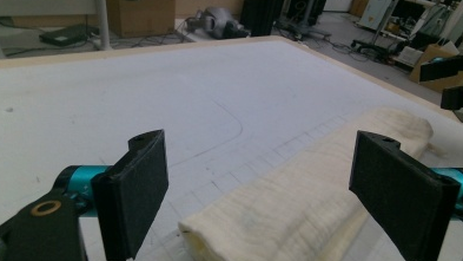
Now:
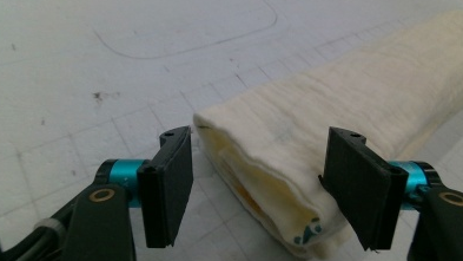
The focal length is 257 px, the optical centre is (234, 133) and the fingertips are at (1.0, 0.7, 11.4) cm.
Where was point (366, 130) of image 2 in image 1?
[308, 215]
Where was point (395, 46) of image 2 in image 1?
[331, 145]
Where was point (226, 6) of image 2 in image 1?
[201, 123]
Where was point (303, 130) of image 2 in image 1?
[262, 216]
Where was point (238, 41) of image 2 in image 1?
[212, 152]
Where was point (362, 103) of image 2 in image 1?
[304, 195]
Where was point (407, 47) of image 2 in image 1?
[340, 146]
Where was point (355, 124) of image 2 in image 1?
[299, 210]
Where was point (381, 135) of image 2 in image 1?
[318, 219]
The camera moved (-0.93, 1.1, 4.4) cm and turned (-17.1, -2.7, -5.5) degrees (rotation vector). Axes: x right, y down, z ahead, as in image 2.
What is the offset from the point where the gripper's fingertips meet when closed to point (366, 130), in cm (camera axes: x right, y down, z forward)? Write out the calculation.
Match in image 1: (308, 215)
Lens distortion: small
With the camera's turn undone = (308, 215) rotated by (17.1, 2.7, 5.5) degrees = (313, 143)
Shift in x = 313 - 366 = -53 px
Pixels from centre = 313 - 234 = 79 px
Depth = (focal length × move right - pixels from centre × move ahead) / shift = (257 × (-0.93) - 79 × 4.4) / (-53) = (-239.01 - 347.6) / (-53) = -586.61 / (-53) = 11.1 cm
Right of the camera = (x - centre x) × depth / focal length = (366 - 234) × 11.1 / 257 = 5.7 cm
Down from the camera = (y - centre y) × depth / focal length = (130 - 133) × 11.1 / 257 = -0.1 cm
From the fingertips = (right, down, depth) - fingertips = (5.7, -0.1, 11.1) - (1.0, 0.7, 11.4) = (4.7, -0.8, -0.3) cm
Would closing now pinch that exact spot? maybe
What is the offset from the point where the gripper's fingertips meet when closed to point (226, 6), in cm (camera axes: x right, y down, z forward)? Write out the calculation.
Match in image 1: (201, 123)
Lens distortion: small
With the camera's turn undone = (201, 123) rotated by (17.1, 2.7, 5.5) degrees = (217, 40)
Shift in y = 40 - 6 = 34 px
Pixels from centre = 40 - 133 = -93 px
Depth = (focal length × move down - pixels from centre × move ahead) / shift = (257 × 1.1 - (-93) × 4.4) / 34 = (282.7 - (-409.2)) / 34 = 691.9 / 34 = 20.3 cm
Right of the camera = (x - centre x) × depth / focal length = (226 - 234) × 20.3 / 257 = -0.6 cm
Down from the camera = (y - centre y) × depth / focal length = (6 - 133) × 20.3 / 257 = -10.0 cm
From the fingertips = (right, down, depth) - fingertips = (-0.6, -10.0, 20.3) - (1.0, 0.7, 11.4) = (-1.6, -10.7, 8.9) cm
Would closing now pinch that exact spot? no
